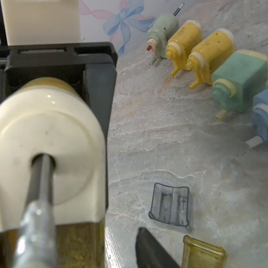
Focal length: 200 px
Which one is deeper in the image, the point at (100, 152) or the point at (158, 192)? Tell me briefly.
The farther one is the point at (158, 192).

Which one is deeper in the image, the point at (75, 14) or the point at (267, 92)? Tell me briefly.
The farther one is the point at (267, 92).

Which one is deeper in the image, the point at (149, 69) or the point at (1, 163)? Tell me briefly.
The farther one is the point at (149, 69).

